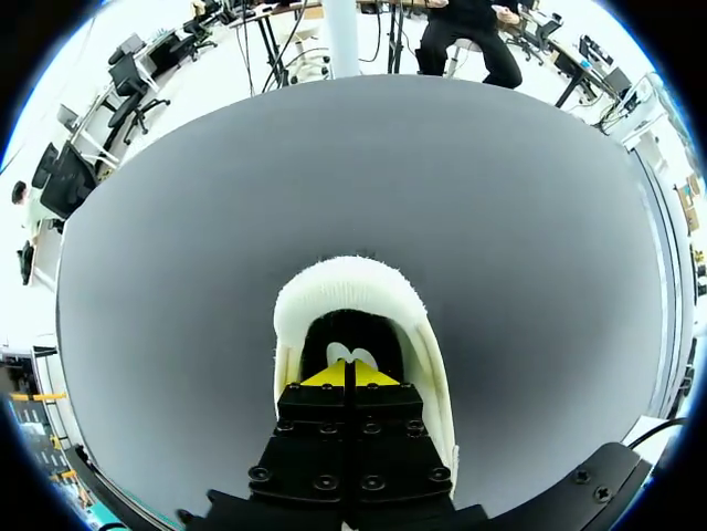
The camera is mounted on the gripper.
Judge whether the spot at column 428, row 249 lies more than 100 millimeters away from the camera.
yes
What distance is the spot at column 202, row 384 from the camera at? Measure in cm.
16.9
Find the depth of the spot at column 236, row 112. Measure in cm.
23.2
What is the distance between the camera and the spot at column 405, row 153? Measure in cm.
20.2
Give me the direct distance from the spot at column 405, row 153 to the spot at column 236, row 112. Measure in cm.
23.1
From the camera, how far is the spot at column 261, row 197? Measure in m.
0.200
